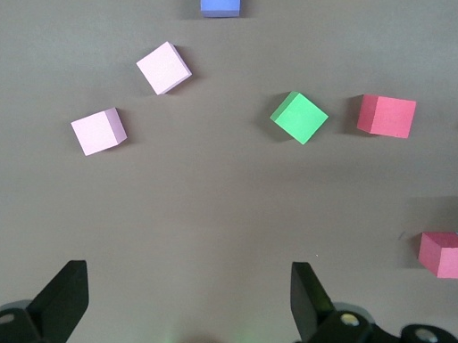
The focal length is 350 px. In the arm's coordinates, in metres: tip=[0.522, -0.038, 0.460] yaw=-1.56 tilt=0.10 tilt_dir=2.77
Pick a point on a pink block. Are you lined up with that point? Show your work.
Pink block: at (99, 132)
Going straight down, the gripper lands at: (214, 140)
Offset right in the picture ≈ -0.187 m
Offset up in the picture ≈ 0.024 m
Picture right, in the arm's axes = (cos(yaw), sin(yaw)) = (cos(-1.56), sin(-1.56)) = (0.011, -1.000)
Picture up, in the arm's axes = (-sin(yaw), cos(yaw)) = (1.000, 0.011)
Move = offset right × picture right + offset up × picture up = -0.187 × (0.011, -1.000) + 0.024 × (1.000, 0.011) = (0.022, 0.187) m
Target = tip + move = (0.522, -0.038) + (0.022, 0.187) = (0.544, 0.149) m
Distance to move = √(0.022² + 0.187²) = 0.188 m
Lined up (within 0.02 m)? 0.188 ≥ 0.02, so no
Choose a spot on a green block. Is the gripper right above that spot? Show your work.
Green block: at (295, 116)
Going straight down, the gripper lands at: (214, 140)
Offset right in the picture ≈ 0.132 m
Offset up in the picture ≈ 0.047 m
Picture right, in the arm's axes = (cos(yaw), sin(yaw)) = (cos(-1.56), sin(-1.56)) = (0.011, -1.000)
Picture up, in the arm's axes = (-sin(yaw), cos(yaw)) = (1.000, 0.011)
Move = offset right × picture right + offset up × picture up = 0.132 × (0.011, -1.000) + 0.047 × (1.000, 0.011) = (0.048, -0.131) m
Target = tip + move = (0.522, -0.038) + (0.048, -0.131) = (0.570, -0.169) m
Distance to move = √(0.048² + (-0.131)²) = 0.140 m
Lined up (within 0.02 m)? 0.140 ≥ 0.02, so no
